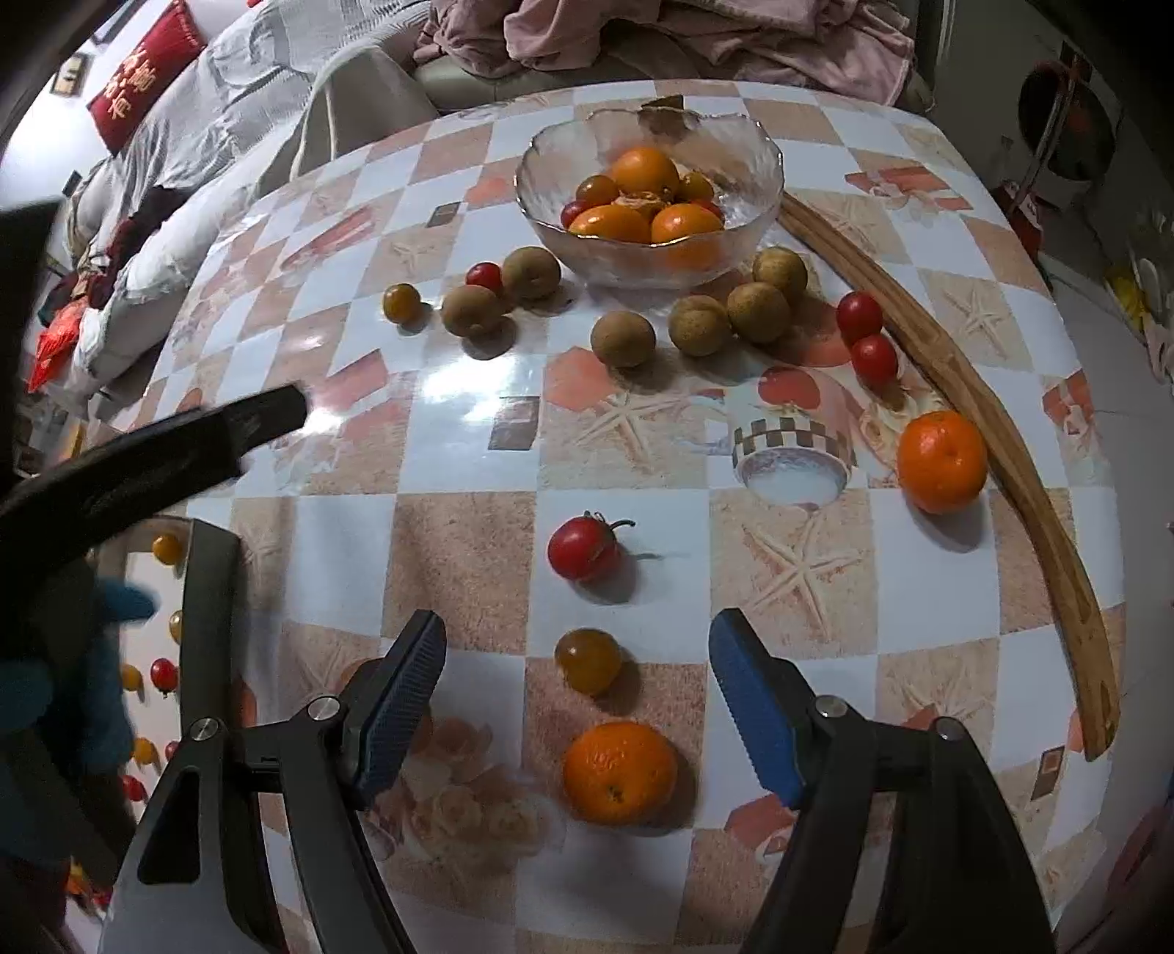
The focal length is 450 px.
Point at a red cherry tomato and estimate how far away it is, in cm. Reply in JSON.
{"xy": [580, 551], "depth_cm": 14.7}
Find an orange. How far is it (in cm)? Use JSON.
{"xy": [621, 766], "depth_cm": 11.6}
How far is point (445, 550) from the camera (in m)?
0.18
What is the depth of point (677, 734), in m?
0.14
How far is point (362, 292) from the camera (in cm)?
23.7
